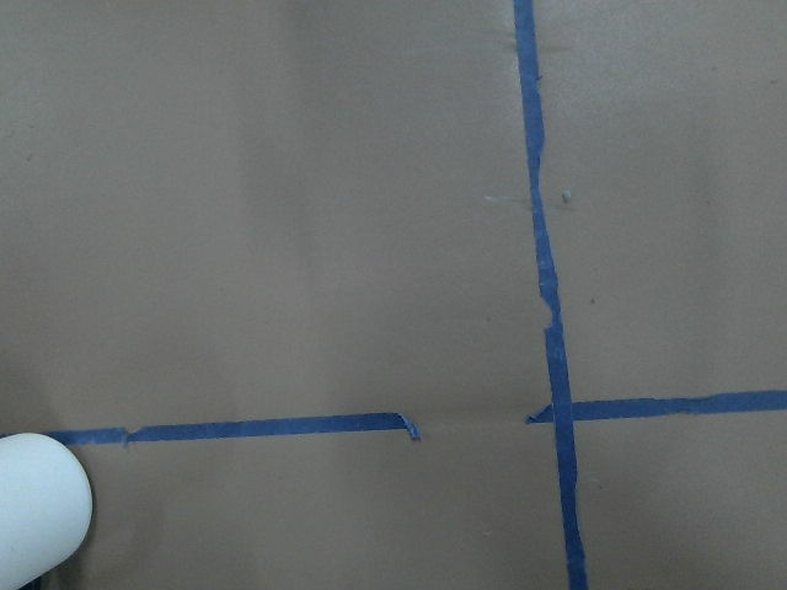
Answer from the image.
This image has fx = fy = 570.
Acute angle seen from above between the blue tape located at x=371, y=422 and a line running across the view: 5°
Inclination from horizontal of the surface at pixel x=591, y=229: 0°
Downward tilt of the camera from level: 77°
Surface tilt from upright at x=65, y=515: 3°
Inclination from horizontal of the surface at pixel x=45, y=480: 88°
